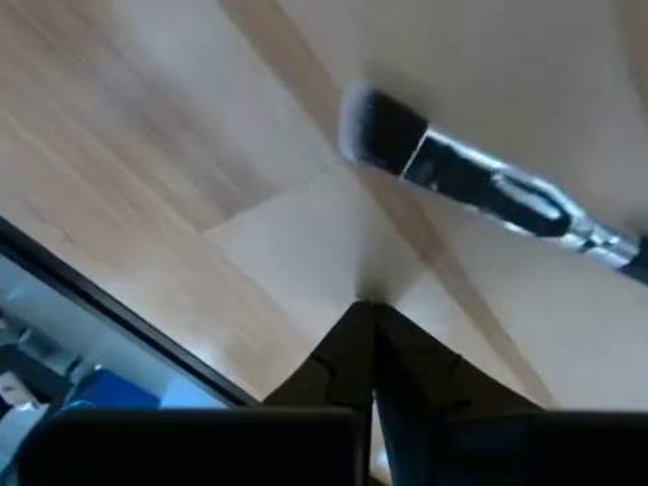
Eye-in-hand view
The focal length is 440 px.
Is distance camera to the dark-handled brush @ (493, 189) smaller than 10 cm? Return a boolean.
True

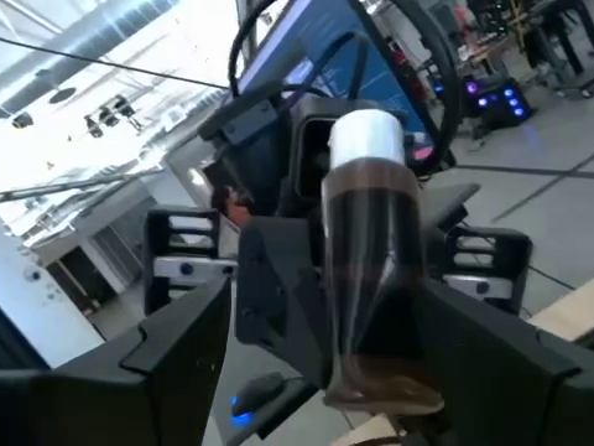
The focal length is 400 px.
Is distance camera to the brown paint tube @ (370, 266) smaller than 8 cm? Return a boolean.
False

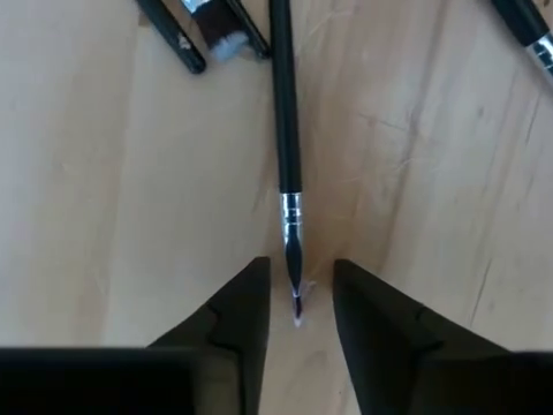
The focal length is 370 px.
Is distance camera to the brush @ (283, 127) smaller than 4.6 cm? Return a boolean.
False

